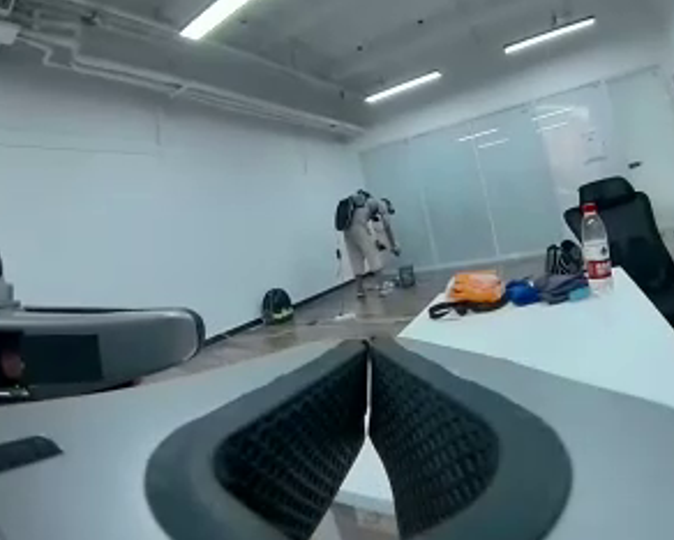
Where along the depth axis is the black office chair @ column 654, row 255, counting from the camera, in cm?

146.1 centimetres

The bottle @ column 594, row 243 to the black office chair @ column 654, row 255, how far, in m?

1.231 metres

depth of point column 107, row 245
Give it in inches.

124.1 inches

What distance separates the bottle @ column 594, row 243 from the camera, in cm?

76.6 centimetres

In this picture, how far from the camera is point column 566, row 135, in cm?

420.3 centimetres

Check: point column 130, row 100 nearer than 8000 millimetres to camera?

Yes

